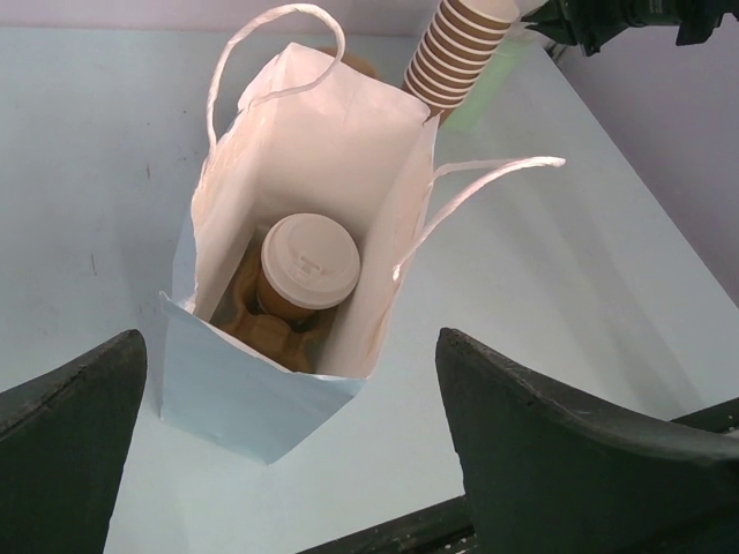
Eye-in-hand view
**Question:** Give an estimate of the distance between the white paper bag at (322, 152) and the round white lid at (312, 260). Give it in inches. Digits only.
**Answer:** 3.6

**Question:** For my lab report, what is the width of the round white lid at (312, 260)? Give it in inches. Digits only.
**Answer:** 3.5

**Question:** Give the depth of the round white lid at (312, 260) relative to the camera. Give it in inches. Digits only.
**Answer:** 16.9

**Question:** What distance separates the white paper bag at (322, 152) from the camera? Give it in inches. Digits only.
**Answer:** 16.1

